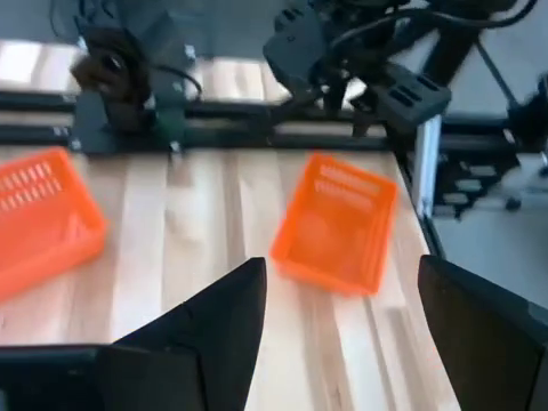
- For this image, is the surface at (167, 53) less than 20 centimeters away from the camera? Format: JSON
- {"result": false}
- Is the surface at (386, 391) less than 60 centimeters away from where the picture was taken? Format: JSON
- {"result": true}
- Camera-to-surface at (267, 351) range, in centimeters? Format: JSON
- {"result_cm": 36.8}
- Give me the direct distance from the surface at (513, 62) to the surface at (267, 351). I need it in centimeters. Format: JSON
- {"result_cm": 266.0}
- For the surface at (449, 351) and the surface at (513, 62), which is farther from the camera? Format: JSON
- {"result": "surface at (513, 62)"}
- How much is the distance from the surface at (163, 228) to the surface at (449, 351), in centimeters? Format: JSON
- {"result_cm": 38.1}
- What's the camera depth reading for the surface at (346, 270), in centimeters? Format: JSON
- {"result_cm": 42.7}
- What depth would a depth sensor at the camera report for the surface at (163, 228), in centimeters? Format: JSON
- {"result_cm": 42.8}
